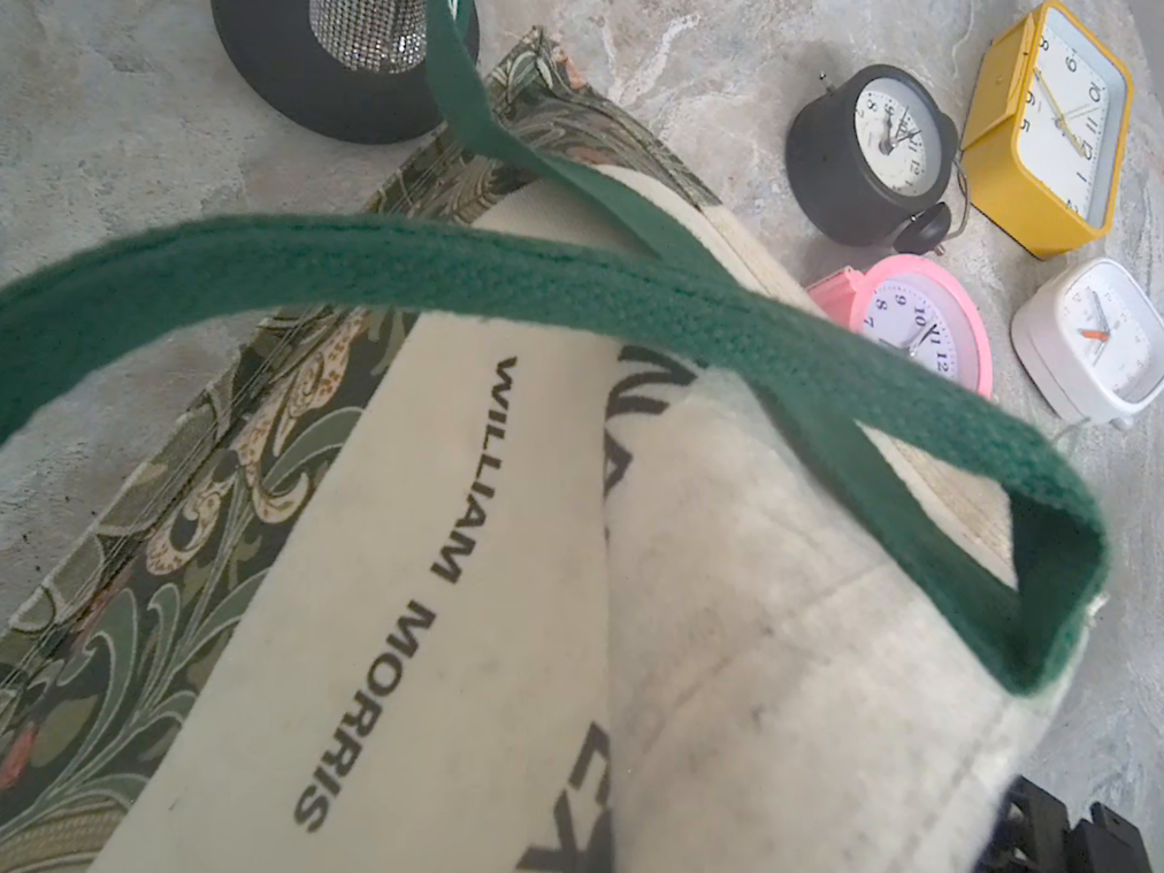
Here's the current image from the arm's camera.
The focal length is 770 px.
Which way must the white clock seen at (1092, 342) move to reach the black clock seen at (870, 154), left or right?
left
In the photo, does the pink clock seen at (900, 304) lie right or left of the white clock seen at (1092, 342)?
left
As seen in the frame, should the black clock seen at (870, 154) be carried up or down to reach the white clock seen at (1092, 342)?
down
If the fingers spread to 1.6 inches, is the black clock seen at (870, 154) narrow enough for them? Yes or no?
no
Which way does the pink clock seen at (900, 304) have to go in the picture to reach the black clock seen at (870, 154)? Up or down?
up
